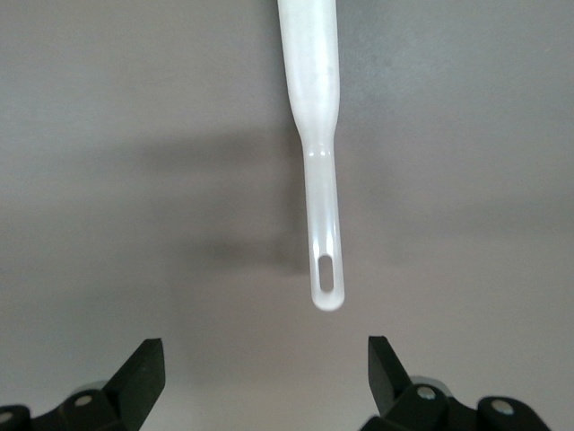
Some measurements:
What distance is the brush handle near (323, 180) from the camera at?
A) 460 mm
B) 269 mm
C) 788 mm
D) 1350 mm
B)

Need depth of the spot at (343, 146) from the camera.
A) 187 mm
B) 302 mm
B)

Camera distance of the spot at (67, 133)?
A) 310 mm
B) 537 mm
A)

Is the gap between the camera and the spot at (70, 41) smaller than 200 mm?
A) Yes
B) No
B)

Depth to the spot at (53, 71), please.
A) 646 mm
B) 294 mm
B)

How far back from the lens is the spot at (471, 63)?
A) 604 mm
B) 277 mm
B)

